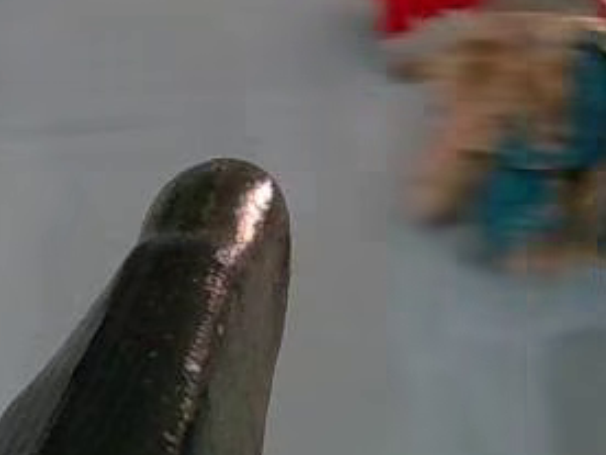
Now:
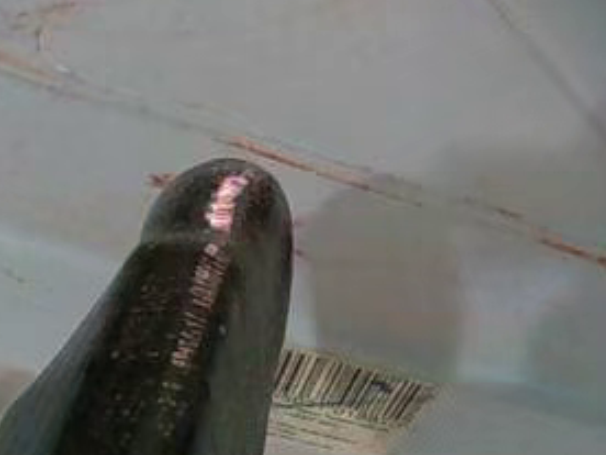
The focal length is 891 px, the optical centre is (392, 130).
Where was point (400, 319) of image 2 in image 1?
out of view
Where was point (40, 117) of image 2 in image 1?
out of view
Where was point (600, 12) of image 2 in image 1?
out of view
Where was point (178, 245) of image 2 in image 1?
on the gripper
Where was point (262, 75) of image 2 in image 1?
out of view
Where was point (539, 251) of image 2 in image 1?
out of view
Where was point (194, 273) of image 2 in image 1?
on the gripper
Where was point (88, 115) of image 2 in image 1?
out of view
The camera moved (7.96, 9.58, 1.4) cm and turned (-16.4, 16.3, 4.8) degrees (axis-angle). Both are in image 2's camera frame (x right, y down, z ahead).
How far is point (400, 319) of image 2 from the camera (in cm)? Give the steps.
Match in image 1: out of view, so can't triangulate
Depth by eye ≈ 13.6 cm
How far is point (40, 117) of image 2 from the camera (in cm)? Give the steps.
Match in image 1: out of view, so can't triangulate
Depth by eye ≈ 13.8 cm
